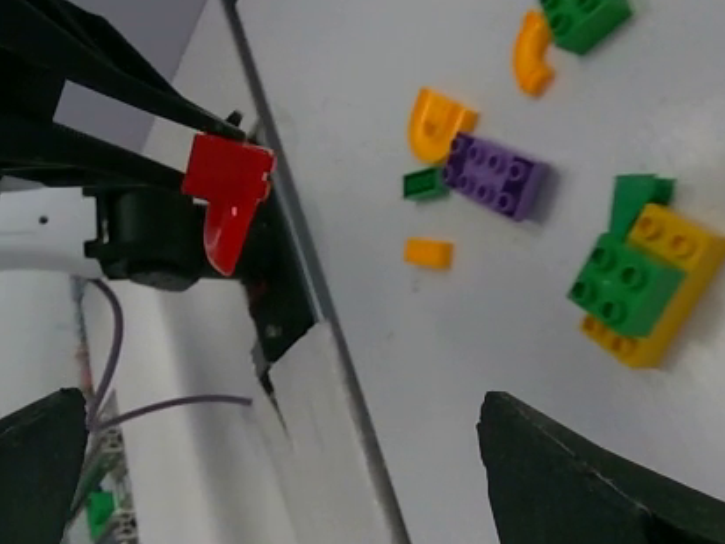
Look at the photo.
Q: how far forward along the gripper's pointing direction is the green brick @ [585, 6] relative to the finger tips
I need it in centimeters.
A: ~22.7cm.
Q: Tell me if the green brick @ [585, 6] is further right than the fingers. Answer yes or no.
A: Yes.
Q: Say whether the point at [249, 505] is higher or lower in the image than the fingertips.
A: Lower.
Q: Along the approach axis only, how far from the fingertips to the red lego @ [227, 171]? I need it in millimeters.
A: ~68mm.
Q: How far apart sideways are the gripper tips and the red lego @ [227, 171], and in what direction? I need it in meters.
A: Left: 0.016m.
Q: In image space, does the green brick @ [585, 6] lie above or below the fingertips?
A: Above.
